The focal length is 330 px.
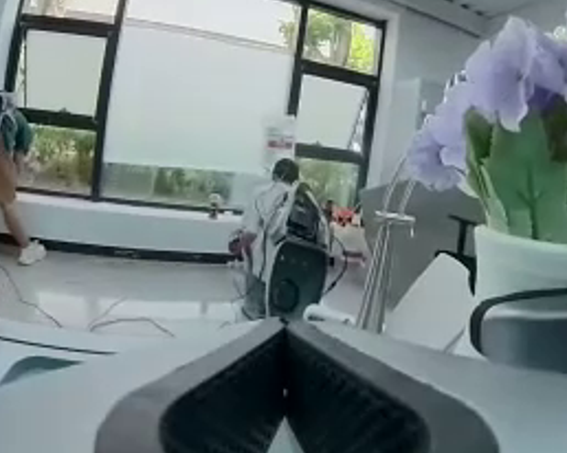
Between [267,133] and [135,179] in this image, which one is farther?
[135,179]

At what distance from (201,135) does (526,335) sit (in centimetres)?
293.2

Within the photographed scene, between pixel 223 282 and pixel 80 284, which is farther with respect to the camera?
pixel 223 282

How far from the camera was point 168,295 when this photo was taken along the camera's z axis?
2.270 meters

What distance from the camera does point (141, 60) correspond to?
2459 millimetres

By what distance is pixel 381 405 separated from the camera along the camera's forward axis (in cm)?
7.3

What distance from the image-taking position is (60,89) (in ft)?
7.620

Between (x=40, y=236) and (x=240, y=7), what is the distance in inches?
103.65

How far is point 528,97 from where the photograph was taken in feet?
0.314

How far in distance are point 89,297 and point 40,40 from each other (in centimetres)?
216.1

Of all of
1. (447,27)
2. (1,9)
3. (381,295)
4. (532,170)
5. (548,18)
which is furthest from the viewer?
(447,27)

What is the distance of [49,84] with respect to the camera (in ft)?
7.492

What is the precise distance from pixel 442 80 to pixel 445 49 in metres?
0.349

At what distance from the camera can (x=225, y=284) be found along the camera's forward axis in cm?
257.2

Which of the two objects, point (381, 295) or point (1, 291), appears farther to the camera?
point (1, 291)

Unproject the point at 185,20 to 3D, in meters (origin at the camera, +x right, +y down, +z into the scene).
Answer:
(-0.870, -1.768, 2.464)

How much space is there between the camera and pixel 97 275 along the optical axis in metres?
2.302

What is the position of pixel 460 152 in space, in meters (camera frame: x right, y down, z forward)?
(0.077, -0.030, 0.131)

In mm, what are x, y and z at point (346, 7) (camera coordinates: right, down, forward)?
(630, -2119, 2758)

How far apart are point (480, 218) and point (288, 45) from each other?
2.318 m

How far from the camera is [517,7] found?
100.77 inches

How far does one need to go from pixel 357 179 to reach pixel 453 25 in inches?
79.53

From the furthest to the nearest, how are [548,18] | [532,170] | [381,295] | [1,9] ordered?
1. [548,18]
2. [1,9]
3. [381,295]
4. [532,170]
